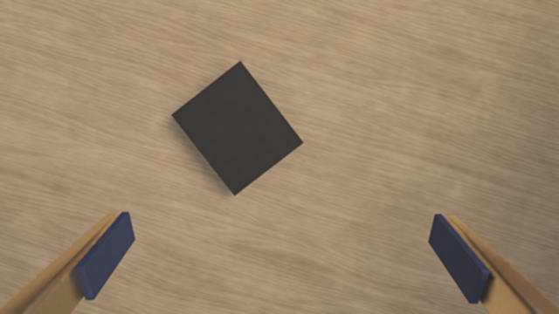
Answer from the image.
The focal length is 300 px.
Input: At what distance from the camera does the box near (237,128) appear?
Output: about 30.6 centimeters
Input: Please report the distance between the lens and the point at (37,227).
Output: about 33.1 centimeters
Input: What depth would a depth sensor at the camera report for the point at (153,250)?
Output: about 33.1 centimeters
Input: how far away is the point at (62,173) from the camera in this shot
Output: about 32.9 centimeters
Input: how far away is the box near (237,128) from the point at (329,282)
Output: about 19.4 centimeters
